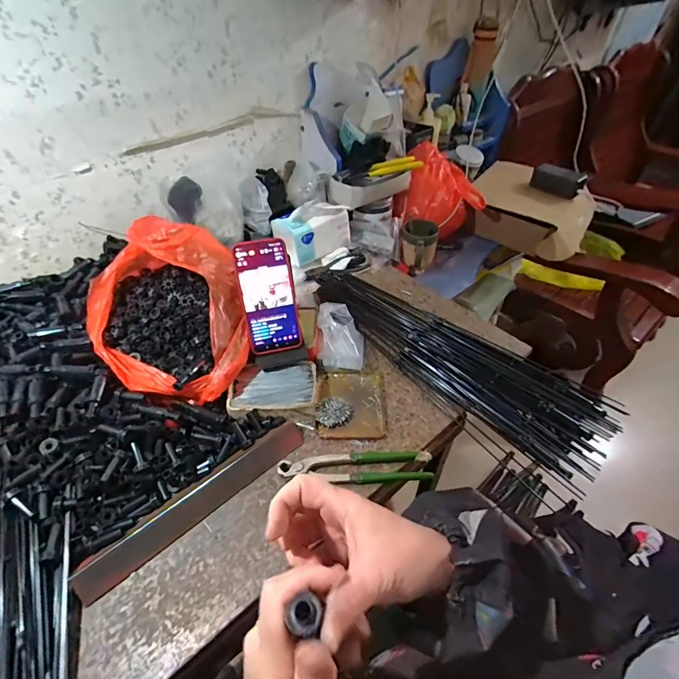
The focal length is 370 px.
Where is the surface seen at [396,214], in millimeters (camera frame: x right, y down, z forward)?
(147, -324, 959)

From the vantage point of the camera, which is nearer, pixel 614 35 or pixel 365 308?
pixel 365 308

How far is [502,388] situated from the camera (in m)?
0.563

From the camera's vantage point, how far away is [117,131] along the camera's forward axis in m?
0.636

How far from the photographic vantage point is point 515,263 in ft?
3.685

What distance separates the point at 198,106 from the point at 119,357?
1.650ft

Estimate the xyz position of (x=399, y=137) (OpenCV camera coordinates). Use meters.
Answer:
(0.149, -0.500, 0.920)

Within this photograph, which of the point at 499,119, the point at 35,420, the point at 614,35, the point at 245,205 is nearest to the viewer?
the point at 35,420

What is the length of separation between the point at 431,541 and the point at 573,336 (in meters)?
1.428

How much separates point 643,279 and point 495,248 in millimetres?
418

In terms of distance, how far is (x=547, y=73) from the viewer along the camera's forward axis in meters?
1.511

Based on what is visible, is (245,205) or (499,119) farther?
(499,119)

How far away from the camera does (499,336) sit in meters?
0.669

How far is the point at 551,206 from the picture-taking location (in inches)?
42.90

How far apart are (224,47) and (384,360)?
642 mm

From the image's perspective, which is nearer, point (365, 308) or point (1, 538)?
point (1, 538)

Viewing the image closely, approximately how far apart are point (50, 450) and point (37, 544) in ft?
0.332

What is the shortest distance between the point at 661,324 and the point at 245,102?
1348 millimetres

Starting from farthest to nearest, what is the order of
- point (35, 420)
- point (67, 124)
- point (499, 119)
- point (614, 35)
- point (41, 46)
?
point (614, 35), point (499, 119), point (67, 124), point (41, 46), point (35, 420)

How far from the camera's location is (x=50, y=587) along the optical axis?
0.384m

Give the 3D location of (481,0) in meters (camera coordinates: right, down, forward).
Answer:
(0.403, -0.959, 1.048)

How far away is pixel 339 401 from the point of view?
0.563 meters

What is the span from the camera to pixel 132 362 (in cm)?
50.9
